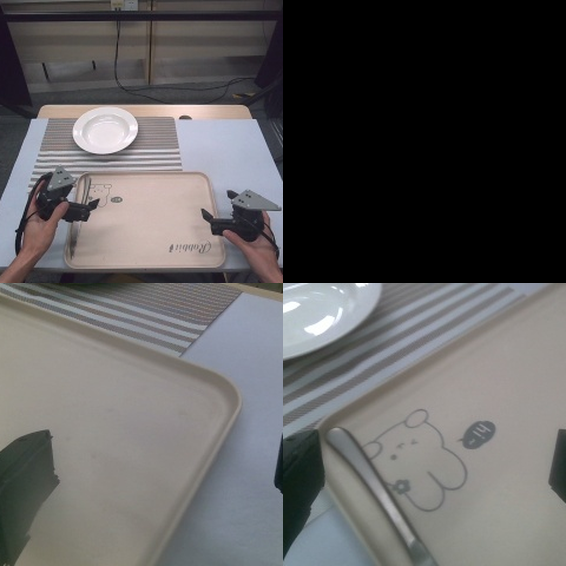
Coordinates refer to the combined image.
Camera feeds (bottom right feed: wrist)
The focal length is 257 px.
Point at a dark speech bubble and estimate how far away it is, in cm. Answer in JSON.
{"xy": [478, 434], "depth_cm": 20.1}
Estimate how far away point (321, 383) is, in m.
0.238
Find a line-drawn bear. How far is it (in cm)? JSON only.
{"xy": [420, 460], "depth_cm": 19.0}
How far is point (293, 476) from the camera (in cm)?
7.2
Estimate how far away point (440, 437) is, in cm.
20.0
